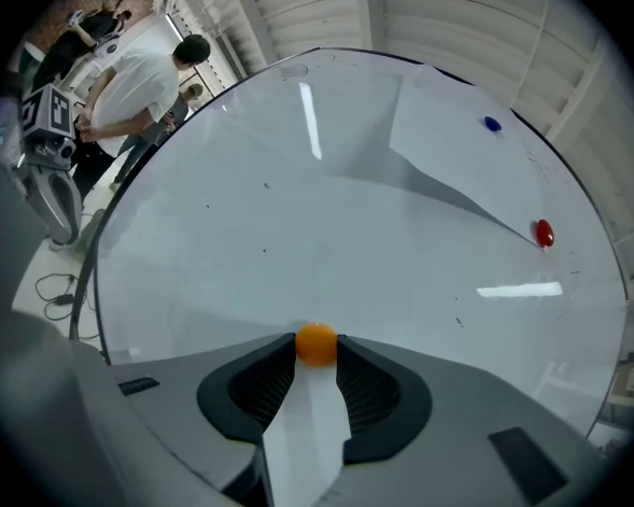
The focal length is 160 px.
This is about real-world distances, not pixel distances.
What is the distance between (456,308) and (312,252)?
119 mm

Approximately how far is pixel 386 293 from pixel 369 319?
0.022m

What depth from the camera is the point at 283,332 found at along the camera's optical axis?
0.370 feet

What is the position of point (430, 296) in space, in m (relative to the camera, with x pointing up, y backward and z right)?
(-0.031, -0.101, 0.082)

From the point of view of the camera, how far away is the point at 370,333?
0.337 ft

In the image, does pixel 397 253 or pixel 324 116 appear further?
pixel 324 116

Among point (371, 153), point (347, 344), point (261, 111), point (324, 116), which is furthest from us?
point (261, 111)

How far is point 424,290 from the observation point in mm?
103

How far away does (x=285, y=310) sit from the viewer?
117mm

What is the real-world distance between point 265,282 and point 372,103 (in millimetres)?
258

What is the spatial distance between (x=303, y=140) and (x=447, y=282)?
199 millimetres

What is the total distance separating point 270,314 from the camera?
0.118 meters

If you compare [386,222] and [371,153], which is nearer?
[386,222]

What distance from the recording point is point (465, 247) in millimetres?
104

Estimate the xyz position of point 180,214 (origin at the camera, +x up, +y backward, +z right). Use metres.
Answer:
(0.049, -0.169, -0.176)

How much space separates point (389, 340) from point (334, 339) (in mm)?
38

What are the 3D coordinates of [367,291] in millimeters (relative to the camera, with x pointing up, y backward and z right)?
(-27, -111, 36)

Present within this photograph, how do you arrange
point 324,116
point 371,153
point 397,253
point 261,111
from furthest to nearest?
point 261,111
point 324,116
point 371,153
point 397,253

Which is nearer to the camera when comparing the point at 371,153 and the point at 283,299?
the point at 283,299

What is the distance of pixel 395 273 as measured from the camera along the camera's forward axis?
0.110m

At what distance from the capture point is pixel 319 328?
10.6 centimetres

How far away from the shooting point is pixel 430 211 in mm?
117

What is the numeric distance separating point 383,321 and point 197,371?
0.581 ft
